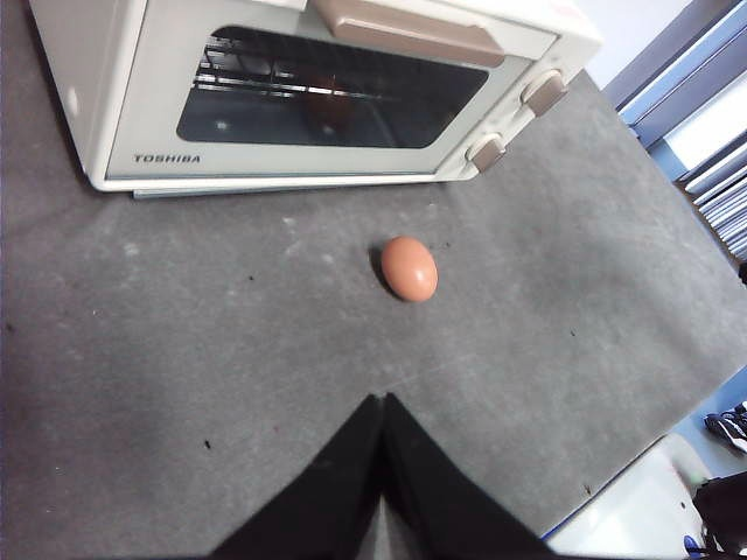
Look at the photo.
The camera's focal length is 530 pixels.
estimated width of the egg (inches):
2
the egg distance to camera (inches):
17
